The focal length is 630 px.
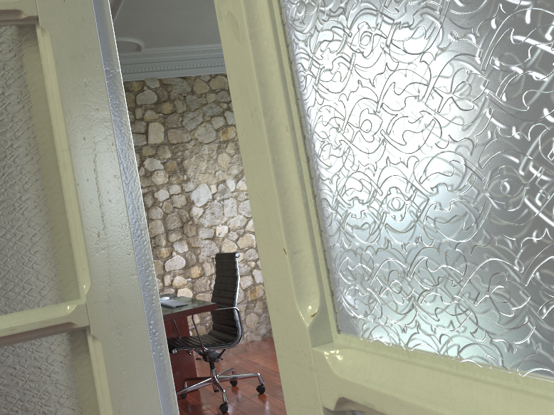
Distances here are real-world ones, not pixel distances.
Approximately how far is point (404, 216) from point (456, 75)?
0.07 meters

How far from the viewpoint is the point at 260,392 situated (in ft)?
14.8

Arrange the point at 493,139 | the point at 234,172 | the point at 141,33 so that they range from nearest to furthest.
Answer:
the point at 493,139, the point at 141,33, the point at 234,172

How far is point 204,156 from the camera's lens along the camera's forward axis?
6.40 m

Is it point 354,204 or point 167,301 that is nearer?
point 354,204

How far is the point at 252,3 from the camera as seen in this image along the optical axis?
13.8 inches

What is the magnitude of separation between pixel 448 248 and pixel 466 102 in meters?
0.06

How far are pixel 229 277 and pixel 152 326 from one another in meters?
3.69

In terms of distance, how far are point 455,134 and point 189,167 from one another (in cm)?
617

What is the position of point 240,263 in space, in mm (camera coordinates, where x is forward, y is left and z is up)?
(6468, 378, -569)

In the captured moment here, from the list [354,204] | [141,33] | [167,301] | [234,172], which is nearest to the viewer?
[354,204]

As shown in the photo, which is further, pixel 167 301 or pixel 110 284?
pixel 167 301

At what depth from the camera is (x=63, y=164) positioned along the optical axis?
859mm

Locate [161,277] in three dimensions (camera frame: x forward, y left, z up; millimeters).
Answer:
(6133, 1125, -689)

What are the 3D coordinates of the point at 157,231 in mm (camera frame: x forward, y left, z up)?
(6151, 1172, -238)

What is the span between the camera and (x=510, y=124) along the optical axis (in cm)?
21

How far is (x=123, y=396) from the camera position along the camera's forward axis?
33.8 inches

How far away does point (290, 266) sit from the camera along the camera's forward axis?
0.35 meters

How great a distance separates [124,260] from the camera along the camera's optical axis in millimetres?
872

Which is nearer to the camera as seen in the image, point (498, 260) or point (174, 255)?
point (498, 260)

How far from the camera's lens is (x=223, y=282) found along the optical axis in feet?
15.3

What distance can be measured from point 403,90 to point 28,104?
0.72 meters

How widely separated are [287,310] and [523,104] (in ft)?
0.65
